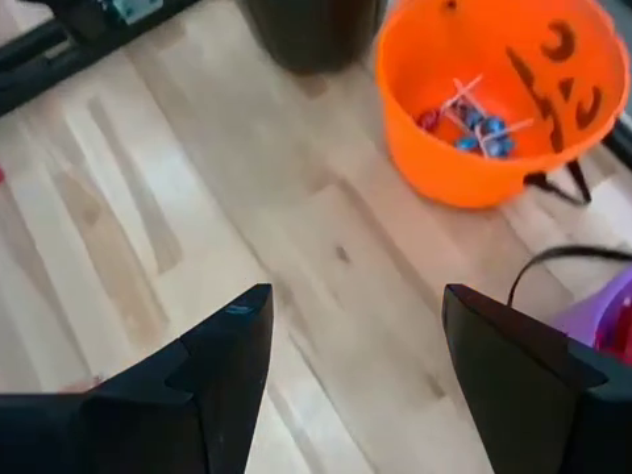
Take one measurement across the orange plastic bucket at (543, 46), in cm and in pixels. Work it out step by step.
Physical span ≈ 16.3 cm
Edges: (383, 104), (624, 104)
Apparent span = 624 - 383 = 241 px
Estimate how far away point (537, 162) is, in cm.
28.2
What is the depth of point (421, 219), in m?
0.42
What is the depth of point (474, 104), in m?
0.43
